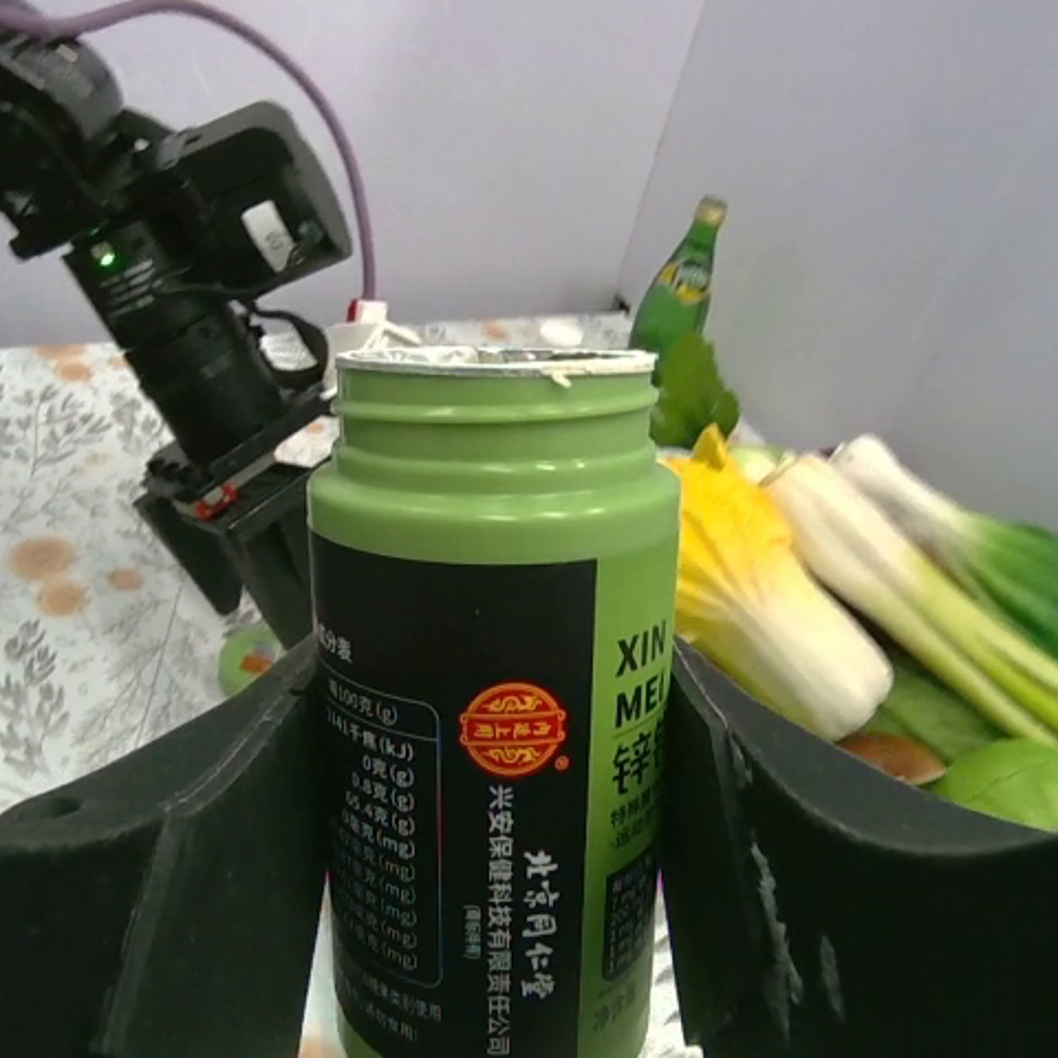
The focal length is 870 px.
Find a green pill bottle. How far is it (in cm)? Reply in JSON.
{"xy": [492, 501], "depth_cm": 9.4}
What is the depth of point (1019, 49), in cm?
62.0
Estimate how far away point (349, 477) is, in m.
0.101
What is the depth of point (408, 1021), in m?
0.111
